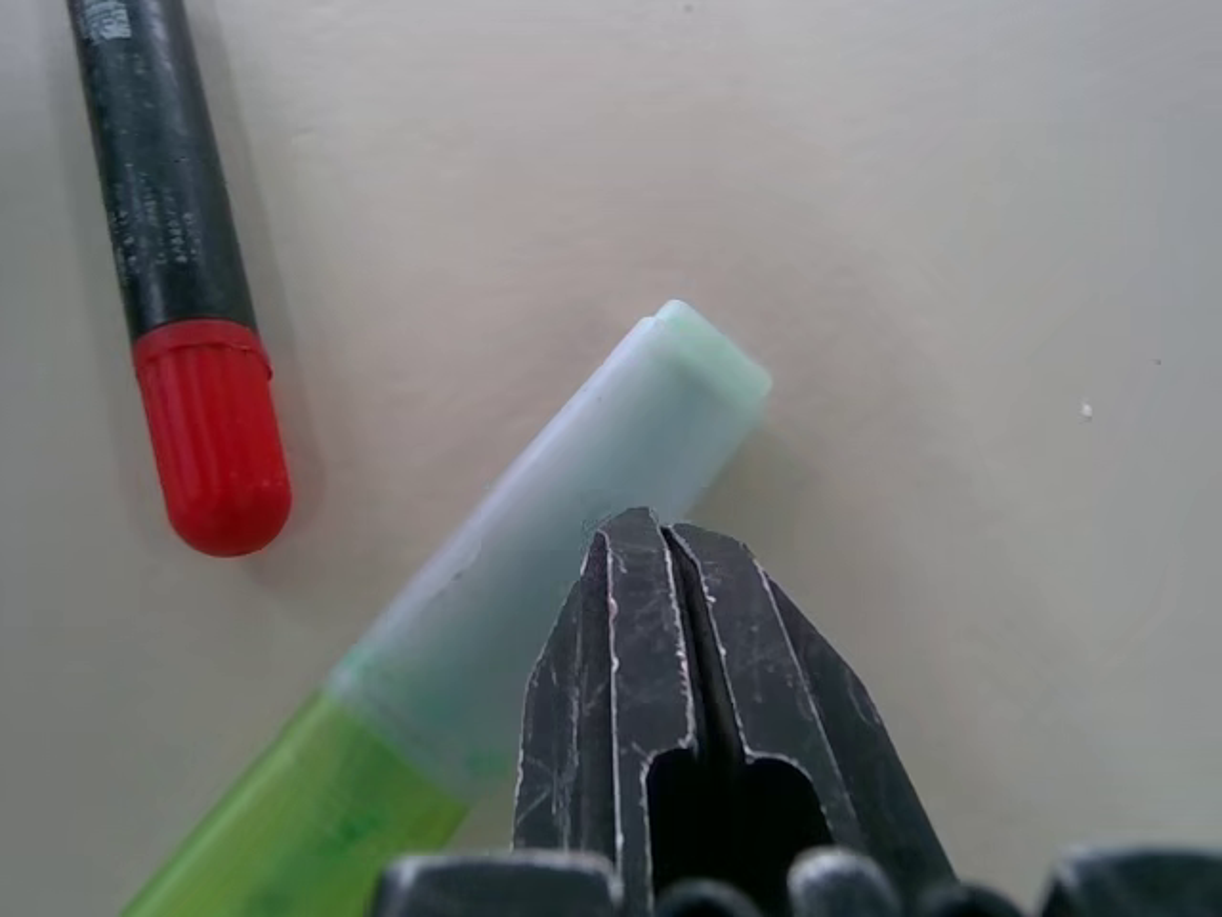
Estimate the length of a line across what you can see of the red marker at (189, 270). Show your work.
Physical size ≈ 1.8 cm
Edge pixels: (121, 285), (240, 259)
Size in pixels = √((240 − 121)² + (285 − 259)²) = 122 px
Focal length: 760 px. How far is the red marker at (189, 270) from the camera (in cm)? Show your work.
Depth = focal length × physical size ÷ size in pixels = 760 × 1.8 ÷ 122 = 11.2 cm
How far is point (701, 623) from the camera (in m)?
0.069
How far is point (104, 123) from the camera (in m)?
0.126
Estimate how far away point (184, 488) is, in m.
0.111
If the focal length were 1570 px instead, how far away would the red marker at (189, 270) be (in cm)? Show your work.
Depth = focal length × physical size ÷ size in pixels = 1570 × 1.8 ÷ 122 = 23.2 cm
